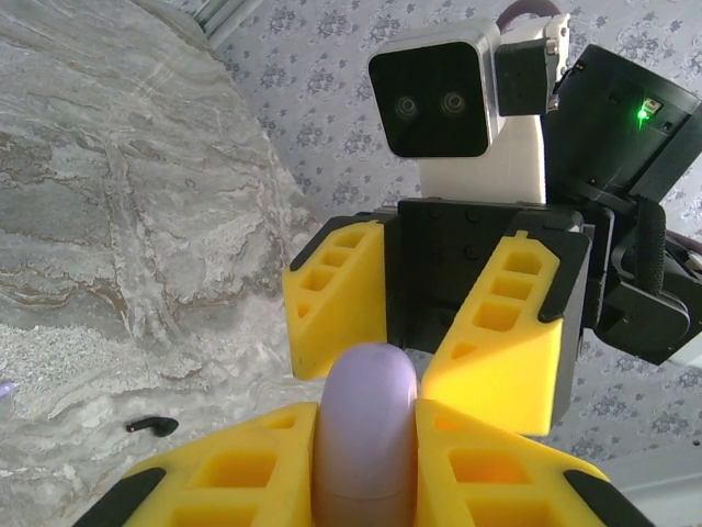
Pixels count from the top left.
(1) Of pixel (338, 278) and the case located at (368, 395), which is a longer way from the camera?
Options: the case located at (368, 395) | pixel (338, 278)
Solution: pixel (338, 278)
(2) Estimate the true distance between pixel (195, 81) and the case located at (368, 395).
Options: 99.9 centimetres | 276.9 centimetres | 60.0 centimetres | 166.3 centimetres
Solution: 60.0 centimetres
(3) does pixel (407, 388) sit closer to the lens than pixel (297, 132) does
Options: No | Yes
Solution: Yes
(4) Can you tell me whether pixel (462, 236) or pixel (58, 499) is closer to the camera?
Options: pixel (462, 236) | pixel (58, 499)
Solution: pixel (462, 236)
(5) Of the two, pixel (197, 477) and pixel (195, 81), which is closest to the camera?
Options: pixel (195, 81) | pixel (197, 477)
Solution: pixel (197, 477)
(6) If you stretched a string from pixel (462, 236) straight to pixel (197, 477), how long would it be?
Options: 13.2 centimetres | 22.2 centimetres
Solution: 13.2 centimetres
